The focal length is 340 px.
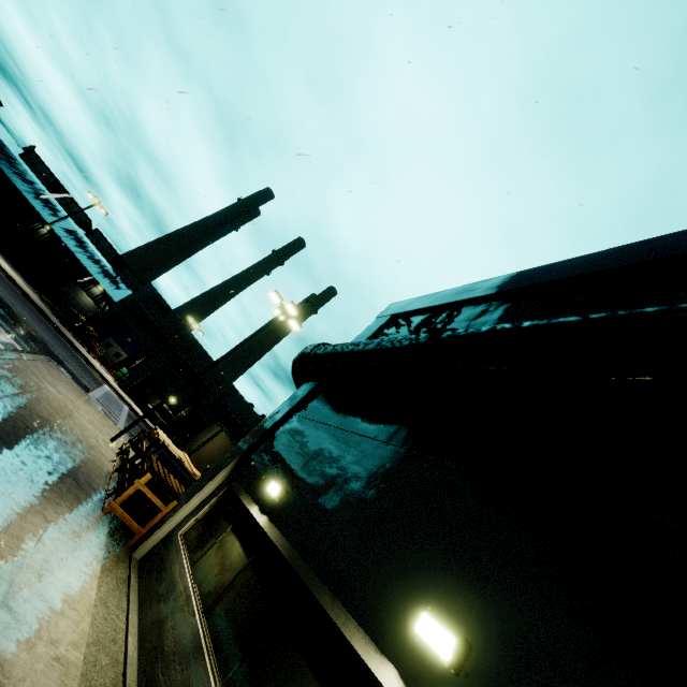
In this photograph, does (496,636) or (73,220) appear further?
(73,220)

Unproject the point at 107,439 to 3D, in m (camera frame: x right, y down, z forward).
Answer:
(-9.69, 3.95, 14.12)

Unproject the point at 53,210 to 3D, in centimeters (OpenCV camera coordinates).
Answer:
(-3669, -1675, 4341)

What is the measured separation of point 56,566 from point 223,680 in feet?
10.2

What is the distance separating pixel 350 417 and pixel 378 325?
492cm

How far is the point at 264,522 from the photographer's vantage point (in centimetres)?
652

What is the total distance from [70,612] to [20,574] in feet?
2.81

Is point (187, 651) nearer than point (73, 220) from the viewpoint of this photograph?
Yes

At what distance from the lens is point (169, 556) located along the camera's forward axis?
745 cm

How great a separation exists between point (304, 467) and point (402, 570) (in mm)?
3622

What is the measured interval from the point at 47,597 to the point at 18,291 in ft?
108

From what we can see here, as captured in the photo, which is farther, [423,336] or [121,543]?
[121,543]

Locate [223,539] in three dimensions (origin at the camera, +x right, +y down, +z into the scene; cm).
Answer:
(-246, 402, 705)

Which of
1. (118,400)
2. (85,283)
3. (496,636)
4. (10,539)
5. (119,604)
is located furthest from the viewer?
(85,283)

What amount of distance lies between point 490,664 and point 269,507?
15.7ft

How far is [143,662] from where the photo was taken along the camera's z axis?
5.23 metres

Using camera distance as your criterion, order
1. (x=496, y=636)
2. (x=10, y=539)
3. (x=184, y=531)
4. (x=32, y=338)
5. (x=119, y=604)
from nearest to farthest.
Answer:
(x=496, y=636) → (x=10, y=539) → (x=119, y=604) → (x=184, y=531) → (x=32, y=338)

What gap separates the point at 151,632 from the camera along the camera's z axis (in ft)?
18.7

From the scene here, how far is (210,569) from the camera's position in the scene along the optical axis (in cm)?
645

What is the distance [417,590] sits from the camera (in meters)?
3.80

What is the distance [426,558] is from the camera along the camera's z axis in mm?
4055

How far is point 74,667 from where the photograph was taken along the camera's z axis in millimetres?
4113

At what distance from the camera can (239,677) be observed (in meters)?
4.27
